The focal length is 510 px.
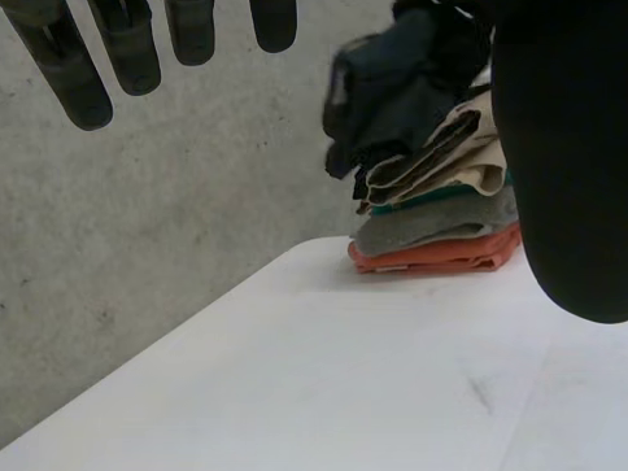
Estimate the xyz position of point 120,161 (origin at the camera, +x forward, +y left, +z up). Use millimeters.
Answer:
(737, 286, 109)

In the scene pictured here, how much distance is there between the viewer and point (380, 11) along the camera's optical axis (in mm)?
1365

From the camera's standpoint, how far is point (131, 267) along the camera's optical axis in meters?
0.740

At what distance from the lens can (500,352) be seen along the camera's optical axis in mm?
461

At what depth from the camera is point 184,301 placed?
81.0 cm

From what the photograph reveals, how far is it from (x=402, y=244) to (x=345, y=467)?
0.328 m

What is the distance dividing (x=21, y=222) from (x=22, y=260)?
1.88 inches

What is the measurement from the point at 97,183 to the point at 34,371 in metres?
0.265

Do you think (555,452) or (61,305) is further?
(61,305)

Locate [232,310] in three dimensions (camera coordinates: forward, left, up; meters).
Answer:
(0.777, 0.125, -0.115)

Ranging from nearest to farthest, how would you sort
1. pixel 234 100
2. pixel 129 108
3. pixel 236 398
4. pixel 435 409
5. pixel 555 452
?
pixel 555 452, pixel 435 409, pixel 236 398, pixel 129 108, pixel 234 100

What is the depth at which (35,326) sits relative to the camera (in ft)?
2.060

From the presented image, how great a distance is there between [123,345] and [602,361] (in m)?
0.594

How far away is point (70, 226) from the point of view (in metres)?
0.673

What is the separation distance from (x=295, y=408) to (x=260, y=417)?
0.114 feet

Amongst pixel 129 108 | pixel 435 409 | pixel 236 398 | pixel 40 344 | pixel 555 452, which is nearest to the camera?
pixel 555 452

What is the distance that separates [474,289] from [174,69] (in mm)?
582

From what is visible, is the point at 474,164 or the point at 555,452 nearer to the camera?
the point at 555,452

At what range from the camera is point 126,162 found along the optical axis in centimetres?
74.7

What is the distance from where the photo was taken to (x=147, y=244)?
0.764 m

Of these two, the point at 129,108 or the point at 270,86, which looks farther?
the point at 270,86

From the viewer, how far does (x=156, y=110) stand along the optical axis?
794 millimetres

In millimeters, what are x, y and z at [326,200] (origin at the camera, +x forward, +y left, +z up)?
(1120, -26, 77)
